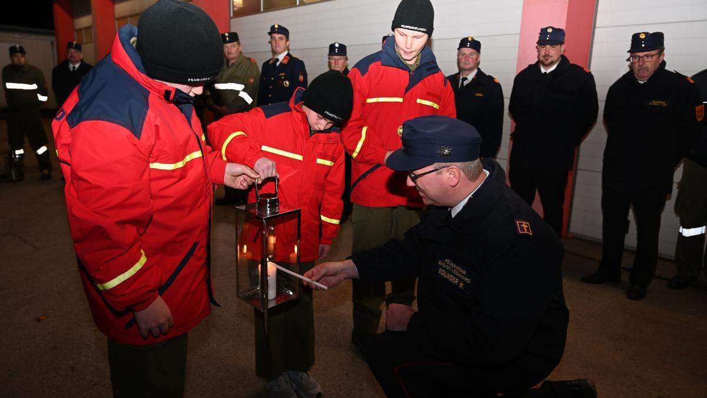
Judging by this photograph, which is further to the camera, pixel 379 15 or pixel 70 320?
pixel 379 15

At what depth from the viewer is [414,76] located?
10.4 ft

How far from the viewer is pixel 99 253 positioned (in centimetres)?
155

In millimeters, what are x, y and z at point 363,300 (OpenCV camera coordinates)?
(69, 723, 3355)

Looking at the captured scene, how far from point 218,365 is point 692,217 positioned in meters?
4.40

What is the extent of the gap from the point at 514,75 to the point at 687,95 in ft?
7.11

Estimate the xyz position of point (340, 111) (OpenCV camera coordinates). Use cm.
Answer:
(-7, -46, 248)

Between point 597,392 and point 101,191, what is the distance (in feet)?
10.1

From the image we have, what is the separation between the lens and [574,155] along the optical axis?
566cm

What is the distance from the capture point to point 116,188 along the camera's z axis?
151 cm

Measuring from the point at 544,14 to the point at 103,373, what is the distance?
220 inches

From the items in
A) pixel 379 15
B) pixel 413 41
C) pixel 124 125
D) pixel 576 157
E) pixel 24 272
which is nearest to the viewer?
pixel 124 125

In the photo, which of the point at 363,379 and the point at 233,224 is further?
the point at 233,224

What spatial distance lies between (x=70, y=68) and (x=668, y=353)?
9.49 metres

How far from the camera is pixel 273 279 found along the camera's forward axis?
2.07m

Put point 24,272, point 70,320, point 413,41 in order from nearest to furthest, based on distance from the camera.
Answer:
point 413,41
point 70,320
point 24,272

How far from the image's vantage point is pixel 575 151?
570cm

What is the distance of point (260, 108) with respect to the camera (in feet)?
8.63

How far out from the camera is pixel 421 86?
3.19 meters

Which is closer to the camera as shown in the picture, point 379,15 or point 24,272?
point 24,272

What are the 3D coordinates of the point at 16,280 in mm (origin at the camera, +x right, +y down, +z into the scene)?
(-3111, 757, 4348)

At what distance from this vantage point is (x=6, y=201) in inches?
274

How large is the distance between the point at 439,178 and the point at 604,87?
444cm
